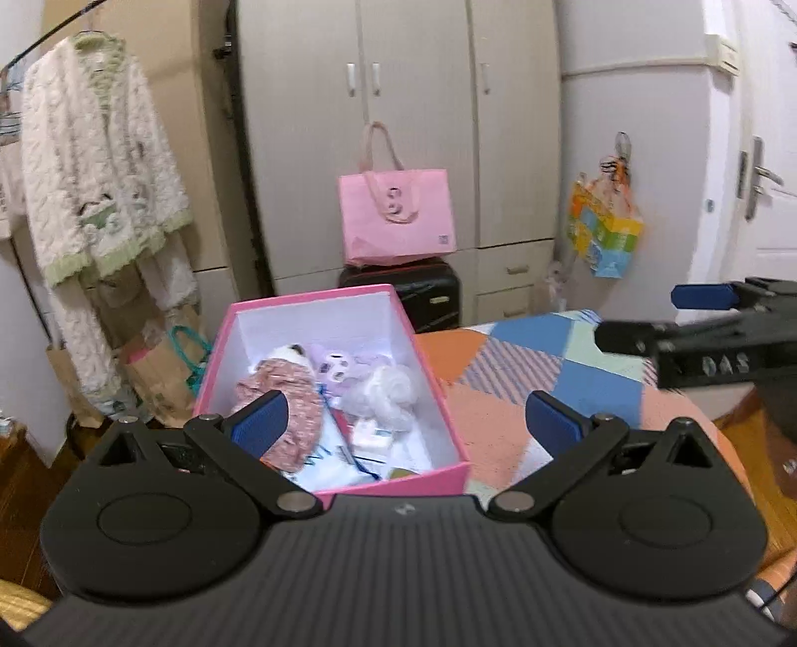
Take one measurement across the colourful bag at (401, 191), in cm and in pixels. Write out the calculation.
Actual size ≈ 31.4 cm
Edges: (339, 197), (447, 187)
Size in the image = sqrt((447 - 339)^2 + (197 - 187)^2) = 108 px
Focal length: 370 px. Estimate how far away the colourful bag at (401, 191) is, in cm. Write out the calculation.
Distance from the camera = focal length * actual size / size in the image = 370 * 31.4 / 108 = 107.6 cm
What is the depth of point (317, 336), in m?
0.472
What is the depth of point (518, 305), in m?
1.451
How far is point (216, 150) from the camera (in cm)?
106.3
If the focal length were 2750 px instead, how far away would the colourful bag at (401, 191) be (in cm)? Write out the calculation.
Distance from the camera = focal length * actual size / size in the image = 2750 * 31.4 / 108 = 799.5 cm
